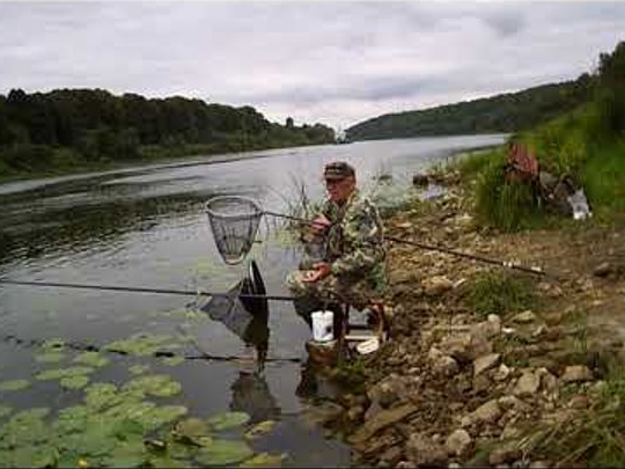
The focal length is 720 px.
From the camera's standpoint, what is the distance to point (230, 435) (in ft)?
20.4

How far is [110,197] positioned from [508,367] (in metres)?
31.1

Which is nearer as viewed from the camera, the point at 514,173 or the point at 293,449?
the point at 293,449

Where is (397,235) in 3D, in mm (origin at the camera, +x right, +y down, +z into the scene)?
(1668, 23, 14289)

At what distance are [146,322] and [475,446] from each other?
6.09 metres

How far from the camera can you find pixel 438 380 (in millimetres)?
6476

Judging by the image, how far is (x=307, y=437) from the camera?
6.11 m

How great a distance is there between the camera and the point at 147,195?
35.2 metres

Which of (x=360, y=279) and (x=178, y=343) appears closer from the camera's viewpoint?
(x=360, y=279)

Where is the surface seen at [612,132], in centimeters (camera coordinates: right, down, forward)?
(545, -185, 1337)

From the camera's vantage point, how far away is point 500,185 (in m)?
11.9

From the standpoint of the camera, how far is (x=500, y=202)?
1168 cm

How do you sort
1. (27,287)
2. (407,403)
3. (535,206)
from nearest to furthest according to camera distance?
(407,403) → (535,206) → (27,287)

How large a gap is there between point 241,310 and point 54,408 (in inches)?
128

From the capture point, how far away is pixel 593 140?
44.9 ft

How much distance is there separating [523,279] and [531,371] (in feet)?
8.86

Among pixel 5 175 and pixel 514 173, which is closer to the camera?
pixel 514 173

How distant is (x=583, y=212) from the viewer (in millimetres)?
10880

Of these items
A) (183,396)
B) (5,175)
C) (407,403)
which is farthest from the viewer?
(5,175)

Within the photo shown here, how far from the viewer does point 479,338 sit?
6.76 metres

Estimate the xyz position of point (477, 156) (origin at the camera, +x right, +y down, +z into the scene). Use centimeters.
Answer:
(531, -250, 2357)

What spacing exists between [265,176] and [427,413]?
128 ft

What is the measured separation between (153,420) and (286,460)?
1457mm
